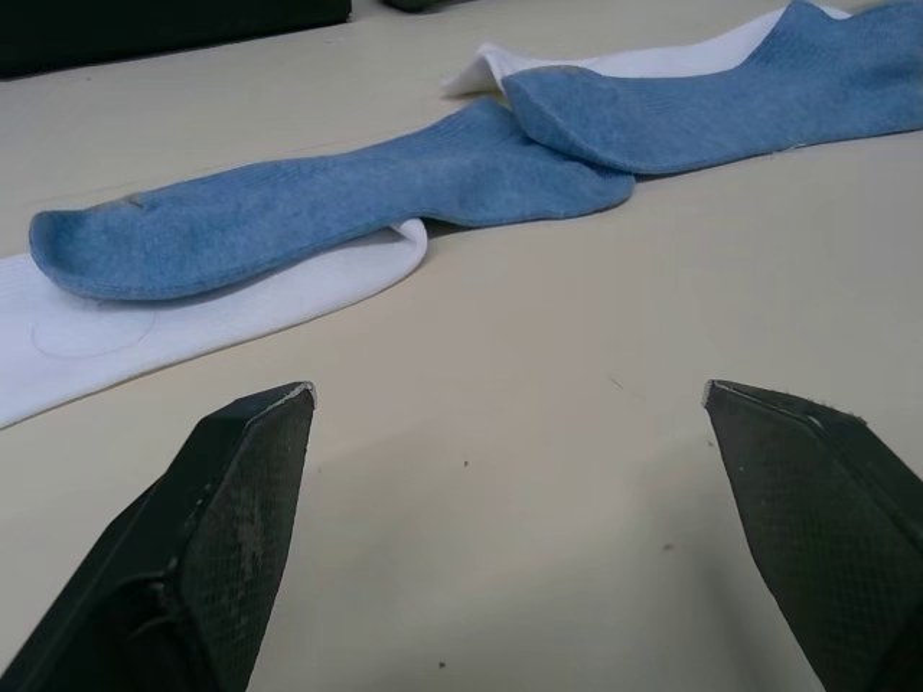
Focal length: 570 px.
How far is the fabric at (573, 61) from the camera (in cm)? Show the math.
True span ~ 16.7 cm
Edges: (456, 75), (762, 39)
Span in the image = sqrt((762 - 456)**2 + (75 - 39)**2) = 308 px
Distance = focal length * true span / span in the image = 570 * 16.7 / 308 = 30.9 cm
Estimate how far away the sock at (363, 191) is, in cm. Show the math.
True span ~ 18.3 cm
Edges: (33, 259), (555, 152)
Span in the image = sqrt((555 - 33)**2 + (259 - 152)**2) = 533 px
Distance = focal length * true span / span in the image = 570 * 18.3 / 533 = 19.6 cm
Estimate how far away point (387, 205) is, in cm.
20.2
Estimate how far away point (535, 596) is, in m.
0.107
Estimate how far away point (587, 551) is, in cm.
11.2
